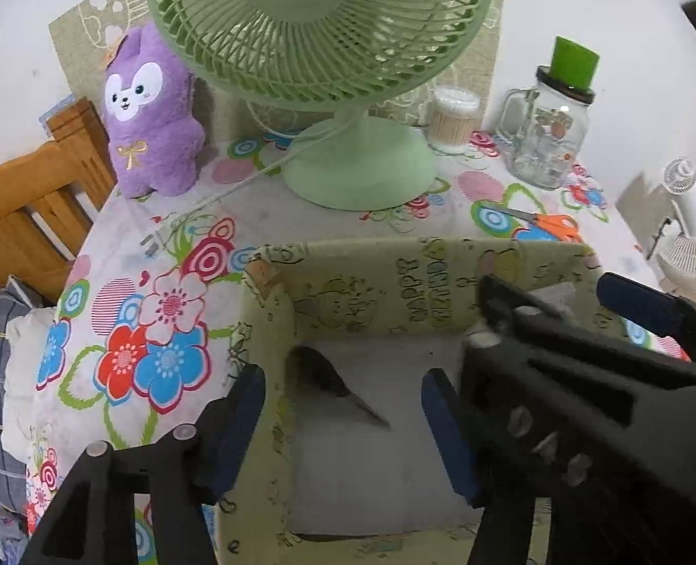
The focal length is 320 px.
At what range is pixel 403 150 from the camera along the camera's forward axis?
0.33 m

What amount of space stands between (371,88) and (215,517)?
0.25 meters

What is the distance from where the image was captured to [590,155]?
0.44 m

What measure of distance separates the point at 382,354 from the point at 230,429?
14.2 cm

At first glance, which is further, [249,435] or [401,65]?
[401,65]

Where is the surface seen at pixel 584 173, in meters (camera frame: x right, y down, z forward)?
(0.358, -0.166, 0.357)

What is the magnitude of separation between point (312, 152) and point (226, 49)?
0.591 ft

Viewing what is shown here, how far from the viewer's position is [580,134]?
0.25m

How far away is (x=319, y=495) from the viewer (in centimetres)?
16.0

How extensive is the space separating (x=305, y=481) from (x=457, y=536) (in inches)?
3.82

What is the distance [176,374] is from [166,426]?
0.04 metres

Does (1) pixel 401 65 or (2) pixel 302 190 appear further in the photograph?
(2) pixel 302 190

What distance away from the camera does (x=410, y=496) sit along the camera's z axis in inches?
6.23

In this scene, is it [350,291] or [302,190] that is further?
[302,190]

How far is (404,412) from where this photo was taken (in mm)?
189

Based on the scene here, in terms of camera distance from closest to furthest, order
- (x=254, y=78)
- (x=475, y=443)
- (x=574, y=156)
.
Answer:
(x=475, y=443) → (x=254, y=78) → (x=574, y=156)

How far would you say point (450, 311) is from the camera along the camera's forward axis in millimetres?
187

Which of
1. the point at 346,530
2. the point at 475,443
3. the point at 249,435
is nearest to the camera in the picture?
the point at 475,443

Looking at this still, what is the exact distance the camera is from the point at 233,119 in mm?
371

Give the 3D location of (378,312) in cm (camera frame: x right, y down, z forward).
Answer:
(1.8, 1.7, 18.4)

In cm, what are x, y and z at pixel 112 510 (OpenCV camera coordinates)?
(-5.6, 5.4, 4.4)

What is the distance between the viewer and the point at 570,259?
15.4cm

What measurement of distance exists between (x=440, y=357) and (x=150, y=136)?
356 mm
